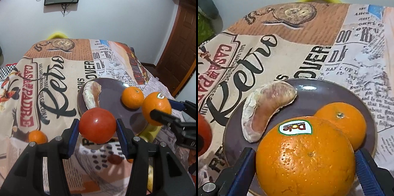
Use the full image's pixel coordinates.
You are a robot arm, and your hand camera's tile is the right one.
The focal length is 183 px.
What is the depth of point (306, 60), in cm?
36.8
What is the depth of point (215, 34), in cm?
152.1
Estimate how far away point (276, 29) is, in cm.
43.8
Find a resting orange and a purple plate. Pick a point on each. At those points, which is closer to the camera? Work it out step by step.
Resting orange: at (343, 120), depth ~ 18.7 cm
Purple plate: at (371, 131), depth ~ 21.2 cm
Compare the depths: 18.7 < 21.2
Closer: resting orange
